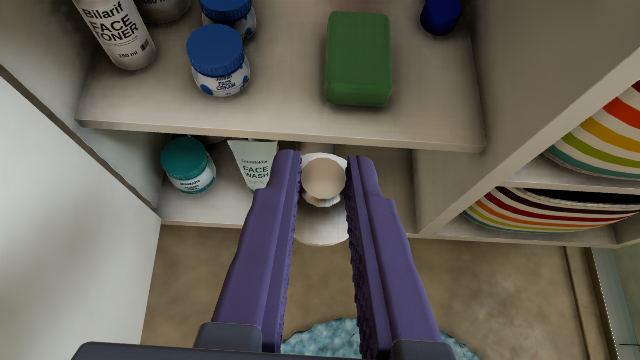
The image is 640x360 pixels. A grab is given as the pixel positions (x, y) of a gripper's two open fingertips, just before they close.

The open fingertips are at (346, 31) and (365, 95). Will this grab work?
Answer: No

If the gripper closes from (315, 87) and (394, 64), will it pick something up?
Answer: Yes

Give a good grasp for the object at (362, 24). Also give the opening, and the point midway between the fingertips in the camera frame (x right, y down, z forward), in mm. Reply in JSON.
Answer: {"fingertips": [[314, 64], [396, 68]], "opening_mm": 85, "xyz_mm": [37, -118, 390]}

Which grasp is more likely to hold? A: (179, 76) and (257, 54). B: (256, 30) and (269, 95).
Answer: A

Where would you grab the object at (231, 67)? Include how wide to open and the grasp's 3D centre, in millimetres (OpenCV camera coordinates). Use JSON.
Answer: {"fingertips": [[180, 76], [258, 60]], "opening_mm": 77, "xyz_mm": [-98, -111, 371]}

